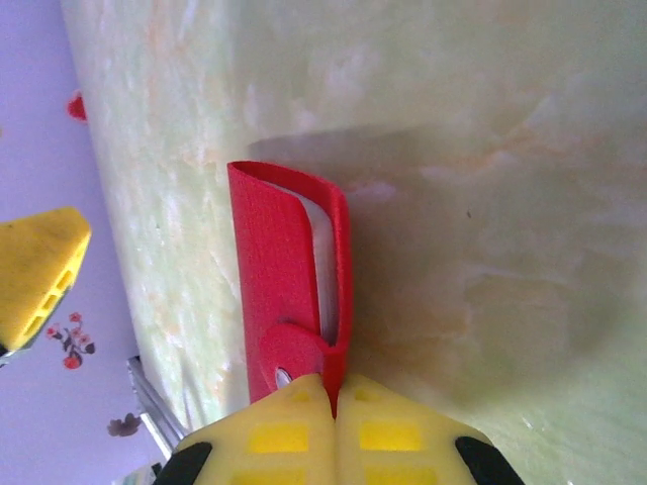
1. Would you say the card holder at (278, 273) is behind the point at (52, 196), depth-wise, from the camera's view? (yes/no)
No.
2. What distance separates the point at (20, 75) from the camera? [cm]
43.1 centimetres.
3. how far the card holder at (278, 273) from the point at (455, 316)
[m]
0.054 metres.
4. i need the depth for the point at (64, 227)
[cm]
17.8 centimetres.
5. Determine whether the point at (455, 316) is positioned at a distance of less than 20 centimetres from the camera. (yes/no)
Yes.
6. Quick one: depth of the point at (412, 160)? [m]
0.088 metres.
